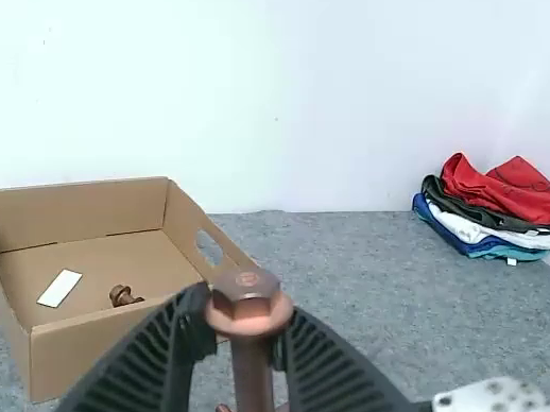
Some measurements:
Prompt: Tell me how far into the scene pixel column 312, row 150 sits, measured from the camera.
Response: 65.3 centimeters

Prompt: Pick the farther one: pixel column 200, row 225 or the copper bolt at column 250, row 305.
Response: pixel column 200, row 225

Prompt: What's the depth of pixel column 282, row 95 in this frame?
Response: 59.2 centimeters

